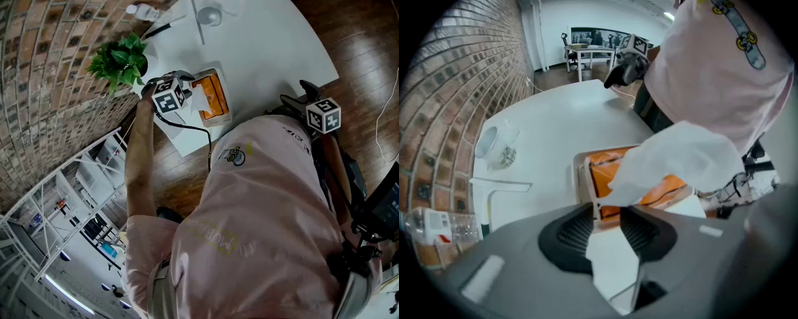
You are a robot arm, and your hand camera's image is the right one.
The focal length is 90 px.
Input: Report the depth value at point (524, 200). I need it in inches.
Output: 5.3 in
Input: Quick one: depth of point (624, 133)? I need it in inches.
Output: 9.0 in
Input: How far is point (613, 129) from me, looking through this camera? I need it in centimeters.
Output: 22.9 cm
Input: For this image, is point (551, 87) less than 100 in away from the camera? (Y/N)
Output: Y
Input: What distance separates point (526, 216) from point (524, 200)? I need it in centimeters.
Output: 2.9 cm
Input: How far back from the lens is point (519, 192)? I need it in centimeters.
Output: 13.8 cm
